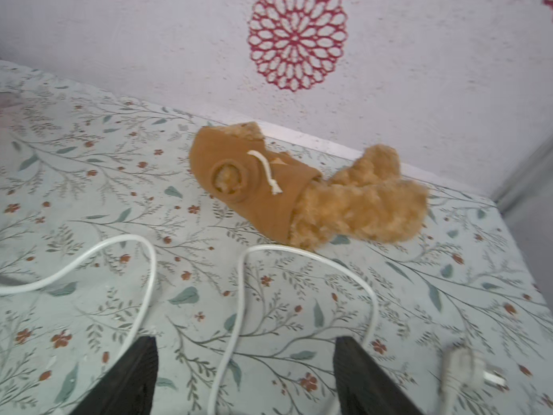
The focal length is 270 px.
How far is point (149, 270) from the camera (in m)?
0.318
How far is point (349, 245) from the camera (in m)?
0.382
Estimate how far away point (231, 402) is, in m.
0.242
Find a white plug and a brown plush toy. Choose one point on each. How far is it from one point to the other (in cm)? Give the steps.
White plug: at (464, 367), depth ~ 26.7 cm
Brown plush toy: at (369, 204), depth ~ 28.3 cm
Difference across the image ~ 17.6 cm
Depth difference = 28.3 - 26.7 = 1.6 cm
Distance = sqrt(difference across the image**2 + depth difference**2) = sqrt(17.6**2 + 1.6**2) = 17.7 cm
